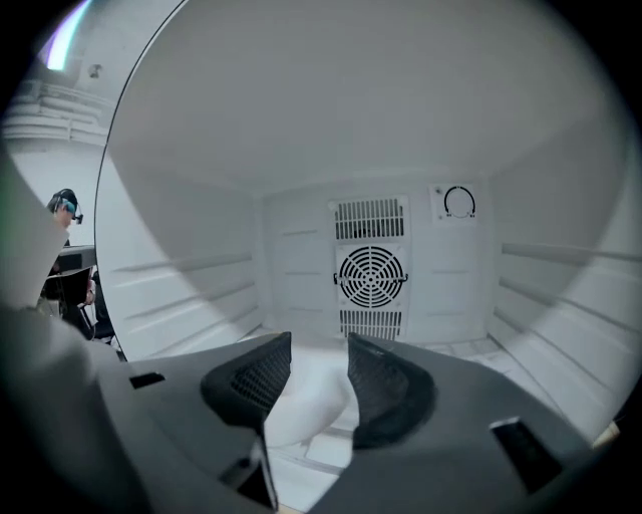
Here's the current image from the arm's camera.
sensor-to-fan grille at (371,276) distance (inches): 7.3
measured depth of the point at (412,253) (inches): 6.8
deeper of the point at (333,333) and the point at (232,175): point at (333,333)
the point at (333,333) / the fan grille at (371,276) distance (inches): 4.3
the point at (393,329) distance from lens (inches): 7.5
